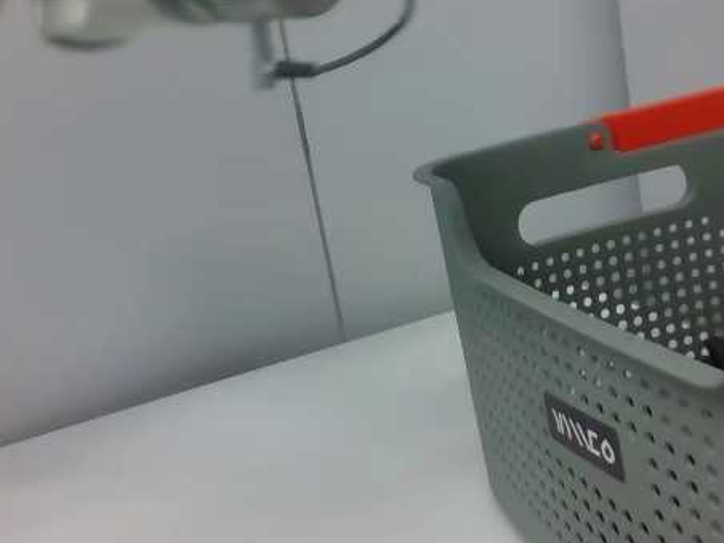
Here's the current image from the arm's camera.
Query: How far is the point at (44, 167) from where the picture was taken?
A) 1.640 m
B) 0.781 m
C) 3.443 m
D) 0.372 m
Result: B
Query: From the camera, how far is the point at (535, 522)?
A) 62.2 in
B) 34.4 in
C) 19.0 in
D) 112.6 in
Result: C
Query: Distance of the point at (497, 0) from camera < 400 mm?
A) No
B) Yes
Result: A
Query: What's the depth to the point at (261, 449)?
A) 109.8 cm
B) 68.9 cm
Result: B
